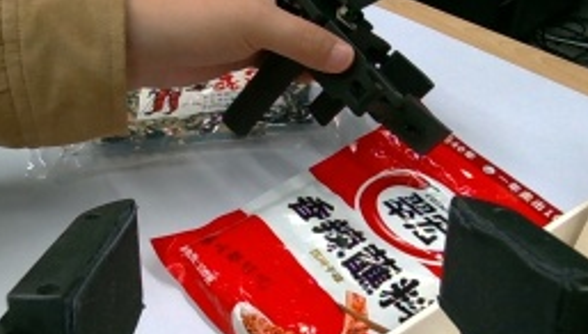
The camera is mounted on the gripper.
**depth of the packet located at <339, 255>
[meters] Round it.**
The camera is 0.29 m from the packet located at <339, 255>.

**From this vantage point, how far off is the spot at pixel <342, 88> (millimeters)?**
Around 301 mm.

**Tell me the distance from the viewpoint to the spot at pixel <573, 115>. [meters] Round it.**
It's 0.41 m away.

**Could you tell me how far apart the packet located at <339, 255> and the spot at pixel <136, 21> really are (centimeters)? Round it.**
Close to 18 cm.

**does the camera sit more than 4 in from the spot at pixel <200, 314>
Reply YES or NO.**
YES

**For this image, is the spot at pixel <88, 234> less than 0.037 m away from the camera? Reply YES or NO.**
NO

